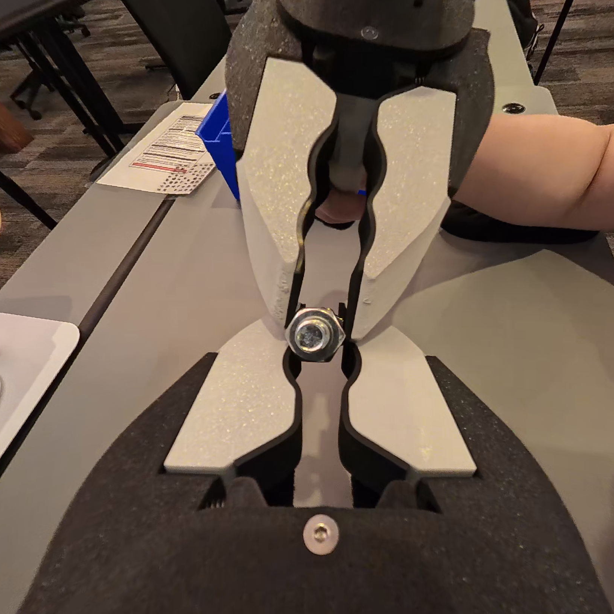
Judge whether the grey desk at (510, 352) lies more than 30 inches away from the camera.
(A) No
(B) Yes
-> A
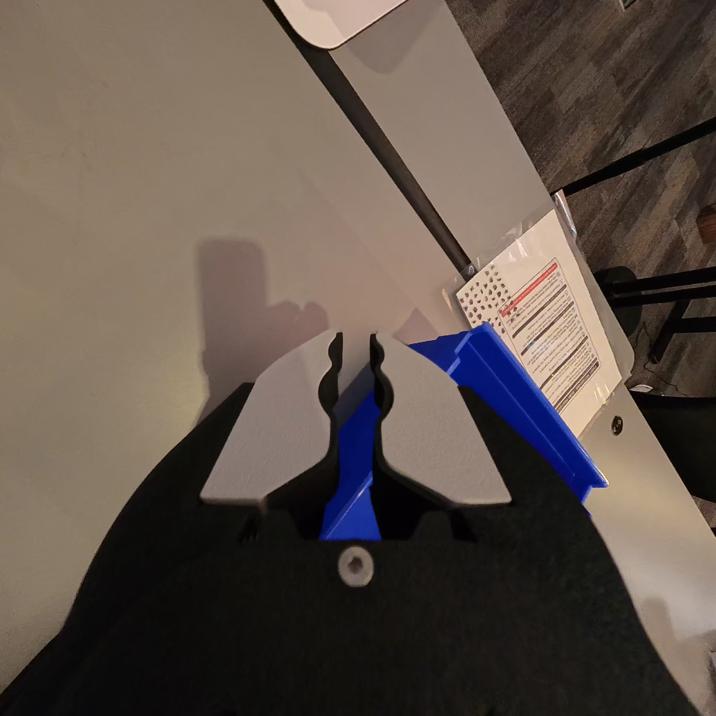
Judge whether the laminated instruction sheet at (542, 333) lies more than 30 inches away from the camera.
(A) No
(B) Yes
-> A
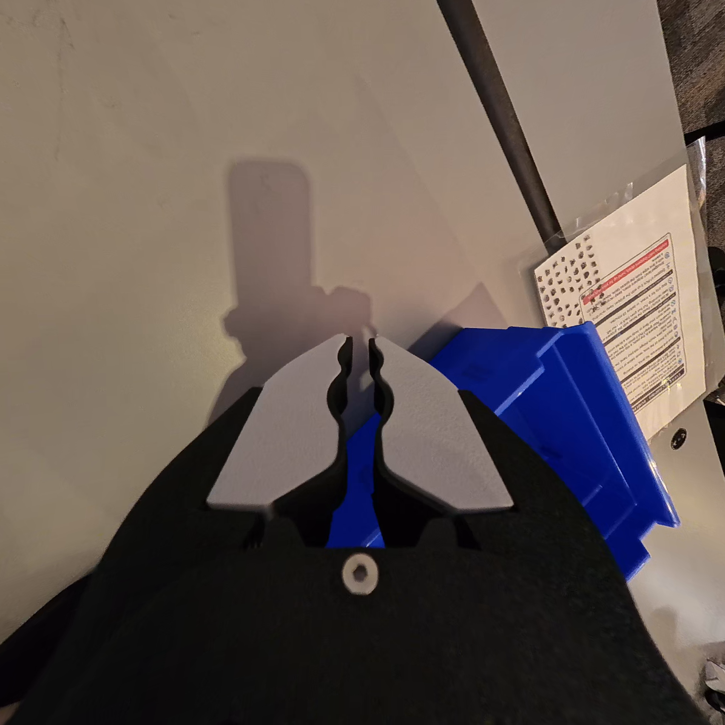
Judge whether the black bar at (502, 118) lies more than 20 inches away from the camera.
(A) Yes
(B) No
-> B
